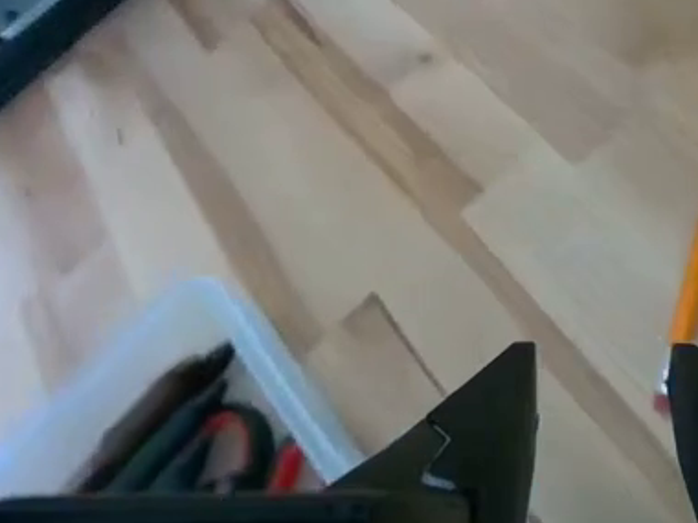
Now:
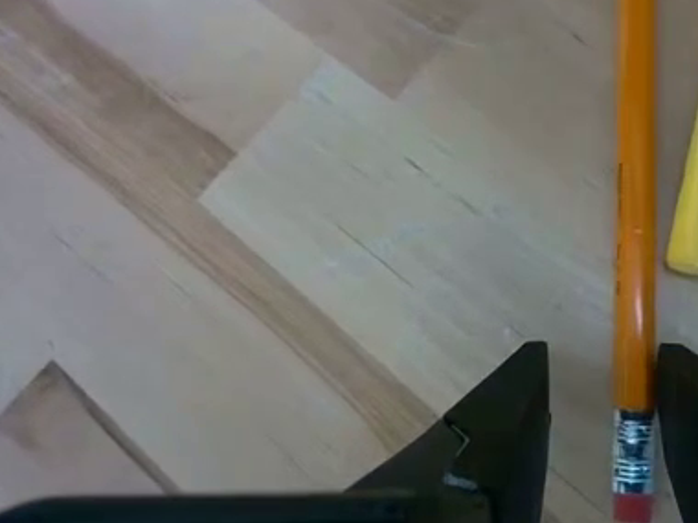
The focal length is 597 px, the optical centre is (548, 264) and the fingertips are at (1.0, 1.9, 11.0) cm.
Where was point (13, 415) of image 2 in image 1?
[350, 319]
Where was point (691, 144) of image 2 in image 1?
out of view
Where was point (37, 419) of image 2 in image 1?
[362, 323]
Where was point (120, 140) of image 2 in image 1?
[421, 176]
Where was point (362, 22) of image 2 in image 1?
[561, 119]
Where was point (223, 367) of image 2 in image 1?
[463, 307]
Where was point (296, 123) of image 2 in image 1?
[518, 176]
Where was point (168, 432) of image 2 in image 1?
[428, 337]
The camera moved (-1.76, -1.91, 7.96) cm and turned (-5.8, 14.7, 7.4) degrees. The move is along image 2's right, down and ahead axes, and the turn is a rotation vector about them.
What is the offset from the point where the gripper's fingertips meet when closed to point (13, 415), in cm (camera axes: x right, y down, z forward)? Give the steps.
In image 1: (350, 319)
Lens distortion: small
With the camera's turn undone = (350, 319) rotated by (5.8, -14.7, -7.4) degrees = (168, 300)
Shift in x = 168 - 13 = 155 px
Pixels from centre = 168 - 548 = -380 px
Depth = (focal length * move right - pixels from centre * move ahead) / shift = (597 * (-1.76) - (-380) * 7.96) / 155 = (-1050.72 - (-3024.8)) / 155 = 1974.08 / 155 = 12.7 cm
Right of the camera ≈ -11.6 cm
Down from the camera ≈ 3.3 cm
From the fingertips = (right, down, depth) - fingertips = (-11.6, 3.3, 12.7) - (1.0, 1.9, 11.0) = (-12.6, 1.4, 1.7) cm
Between the fingers? no
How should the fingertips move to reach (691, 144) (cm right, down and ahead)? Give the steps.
In image 1: out of view, so can't triangulate
Estimated depth ≈ 12.1 cm
Right of the camera = (x - centre x) * depth / focal length = (691 - 548) * 12.1 / 597 = 2.9 cm
Down from the camera = (y - centre y) * depth / focal length = (144 - 264) * 12.1 / 597 = -2.4 cm
From the fingertips = (right, down, depth) - fingertips = (2.9, -2.4, 12.1) - (1.0, 1.9, 11.0) = (1.9, -4.3, 1.1) cm
Between the fingers? no
